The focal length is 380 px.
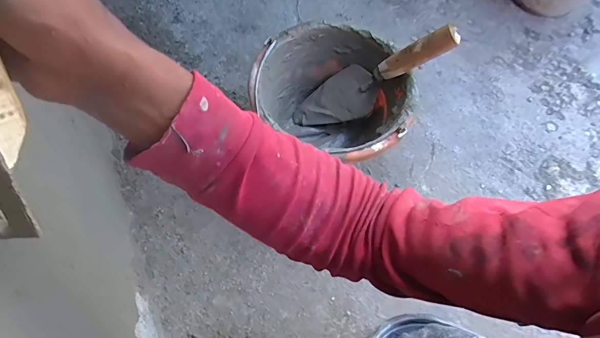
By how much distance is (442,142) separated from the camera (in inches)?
28.97

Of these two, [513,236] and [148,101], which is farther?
[513,236]

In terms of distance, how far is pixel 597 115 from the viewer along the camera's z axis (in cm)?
78.2

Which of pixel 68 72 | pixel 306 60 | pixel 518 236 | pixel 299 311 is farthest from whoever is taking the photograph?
pixel 306 60

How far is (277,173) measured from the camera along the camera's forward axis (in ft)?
0.846

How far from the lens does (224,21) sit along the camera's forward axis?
2.679 feet

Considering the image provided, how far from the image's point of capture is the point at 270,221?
0.894 ft

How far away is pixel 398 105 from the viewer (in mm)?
587

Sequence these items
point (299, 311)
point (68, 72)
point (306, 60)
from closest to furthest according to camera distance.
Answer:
1. point (68, 72)
2. point (299, 311)
3. point (306, 60)

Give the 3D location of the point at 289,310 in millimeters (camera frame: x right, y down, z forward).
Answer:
(-17, 220, 583)

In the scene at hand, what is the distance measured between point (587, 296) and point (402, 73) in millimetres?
439

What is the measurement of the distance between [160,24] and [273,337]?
666mm

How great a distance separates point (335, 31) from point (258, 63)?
14.7 cm

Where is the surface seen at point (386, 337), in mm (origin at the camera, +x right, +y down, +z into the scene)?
(126, 248, 559)

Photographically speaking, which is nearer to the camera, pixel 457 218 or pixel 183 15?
pixel 457 218

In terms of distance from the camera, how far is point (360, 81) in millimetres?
664

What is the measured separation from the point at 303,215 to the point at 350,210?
4.0cm

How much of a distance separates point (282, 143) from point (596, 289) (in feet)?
0.635

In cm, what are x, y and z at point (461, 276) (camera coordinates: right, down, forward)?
(10.3, 6.8, 24.5)

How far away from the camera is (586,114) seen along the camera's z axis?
0.785m

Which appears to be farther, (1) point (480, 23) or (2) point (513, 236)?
(1) point (480, 23)

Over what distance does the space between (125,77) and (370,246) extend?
210 millimetres

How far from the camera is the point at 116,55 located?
0.595ft
